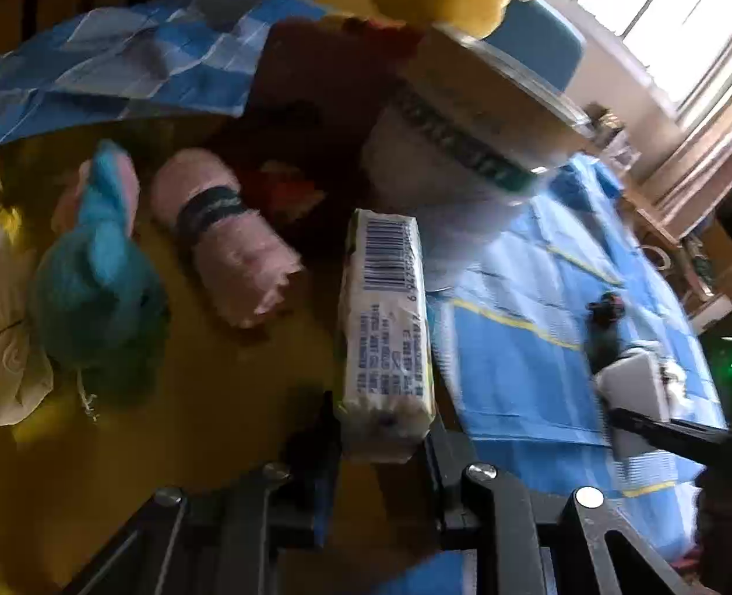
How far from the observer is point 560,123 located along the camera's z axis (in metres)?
0.15

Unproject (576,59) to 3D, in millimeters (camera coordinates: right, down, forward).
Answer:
(614, -712, 747)

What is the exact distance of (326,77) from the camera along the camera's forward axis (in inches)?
8.66

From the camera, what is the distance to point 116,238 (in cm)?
11.4

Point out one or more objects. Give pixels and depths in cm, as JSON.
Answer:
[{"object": "wrapped packet", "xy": [383, 321], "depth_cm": 9.3}]

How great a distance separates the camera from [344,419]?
0.268ft

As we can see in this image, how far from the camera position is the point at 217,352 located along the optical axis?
0.18m

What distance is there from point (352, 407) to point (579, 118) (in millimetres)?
219

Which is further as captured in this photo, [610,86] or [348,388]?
[610,86]

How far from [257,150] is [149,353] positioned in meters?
0.15

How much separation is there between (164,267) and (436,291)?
0.637 ft

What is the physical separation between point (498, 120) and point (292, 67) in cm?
15.3

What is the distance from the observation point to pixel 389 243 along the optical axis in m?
0.11

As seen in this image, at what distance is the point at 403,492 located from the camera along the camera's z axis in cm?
16.8

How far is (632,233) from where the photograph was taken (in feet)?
3.23

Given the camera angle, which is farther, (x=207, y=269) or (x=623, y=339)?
(x=623, y=339)

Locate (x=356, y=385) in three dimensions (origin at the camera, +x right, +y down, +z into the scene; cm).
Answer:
(-0.2, 2.1, 8.2)

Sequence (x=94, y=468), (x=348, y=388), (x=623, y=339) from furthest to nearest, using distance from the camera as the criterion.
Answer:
(x=623, y=339)
(x=94, y=468)
(x=348, y=388)
